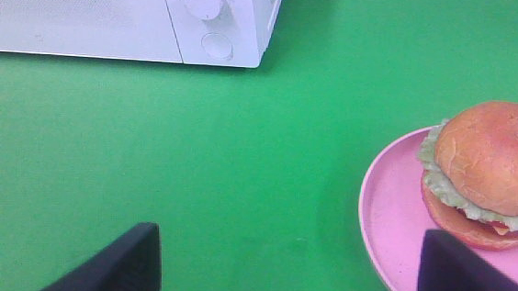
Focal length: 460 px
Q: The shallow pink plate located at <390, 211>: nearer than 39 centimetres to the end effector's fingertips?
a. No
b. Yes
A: b.
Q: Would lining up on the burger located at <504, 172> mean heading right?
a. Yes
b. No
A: a.
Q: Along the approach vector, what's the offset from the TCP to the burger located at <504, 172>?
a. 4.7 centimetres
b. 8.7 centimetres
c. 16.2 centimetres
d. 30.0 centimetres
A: c.
